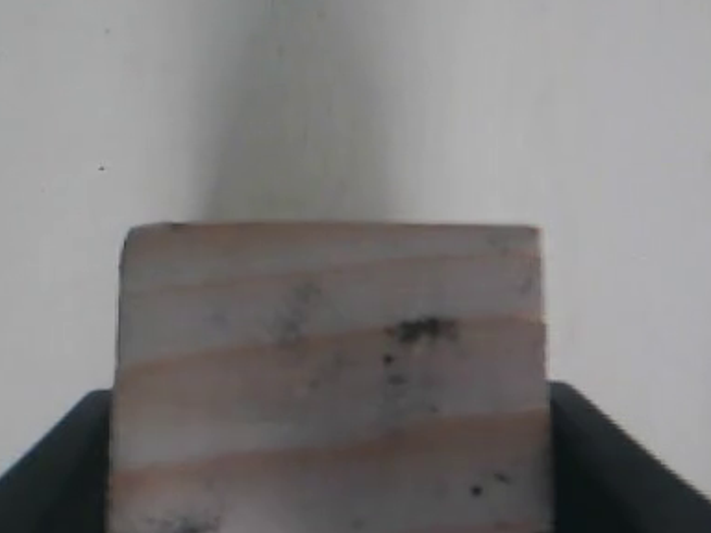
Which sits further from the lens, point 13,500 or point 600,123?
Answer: point 600,123
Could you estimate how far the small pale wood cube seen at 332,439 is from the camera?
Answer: 0.100 metres
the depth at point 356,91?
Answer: 0.354 metres
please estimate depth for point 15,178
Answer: 0.332 metres
